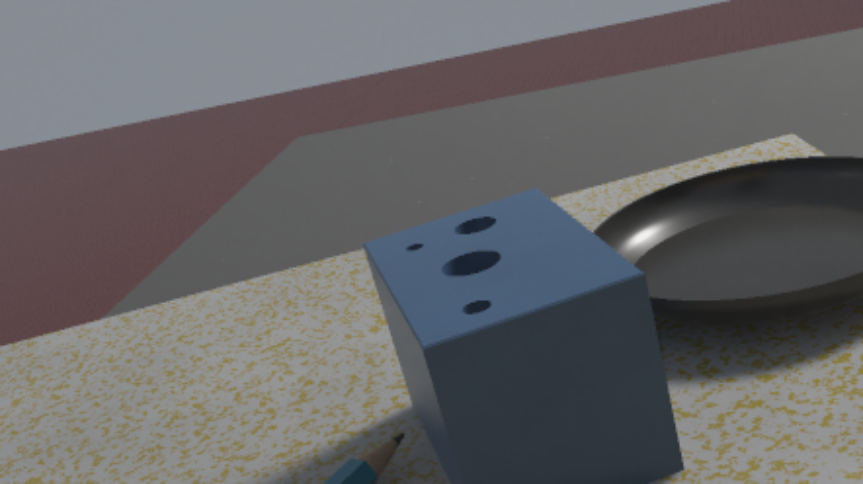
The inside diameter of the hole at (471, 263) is 1.5 cm.
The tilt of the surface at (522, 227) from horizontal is 0 deg.
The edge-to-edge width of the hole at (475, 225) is 1.2 cm.
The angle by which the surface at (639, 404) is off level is 90 deg.
